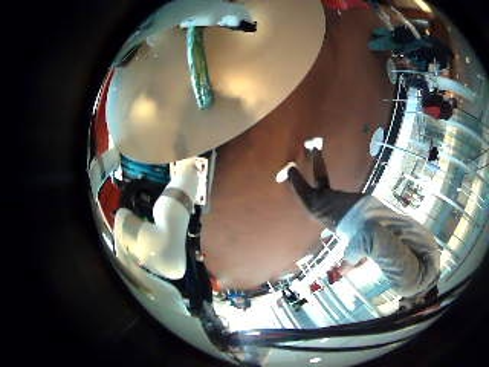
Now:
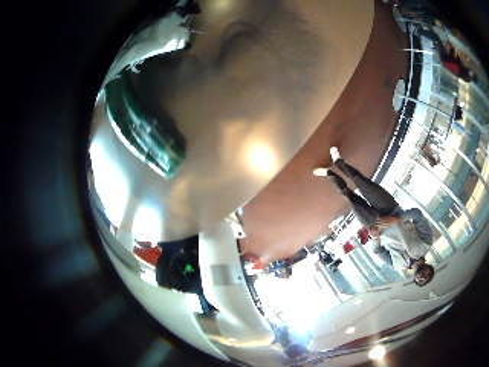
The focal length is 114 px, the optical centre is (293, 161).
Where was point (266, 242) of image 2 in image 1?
[226, 264]
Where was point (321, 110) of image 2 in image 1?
[267, 108]
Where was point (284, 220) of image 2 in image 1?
[249, 244]
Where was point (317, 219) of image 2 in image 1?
[284, 251]
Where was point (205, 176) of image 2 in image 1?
[211, 118]
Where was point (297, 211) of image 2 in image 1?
[263, 237]
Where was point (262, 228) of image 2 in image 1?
[223, 245]
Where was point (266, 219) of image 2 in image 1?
[230, 236]
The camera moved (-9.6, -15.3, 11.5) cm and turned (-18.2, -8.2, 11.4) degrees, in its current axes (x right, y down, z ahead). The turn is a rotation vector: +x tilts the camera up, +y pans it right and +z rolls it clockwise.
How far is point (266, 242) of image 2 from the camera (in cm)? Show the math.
Match in image 1: (226, 264)
Lens distortion: too large to triangulate
Depth by eye ~ 203.7 cm
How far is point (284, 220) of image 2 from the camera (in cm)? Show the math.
Match in image 1: (249, 244)
Lens distortion: too large to triangulate
Depth by eye ~ 181.9 cm
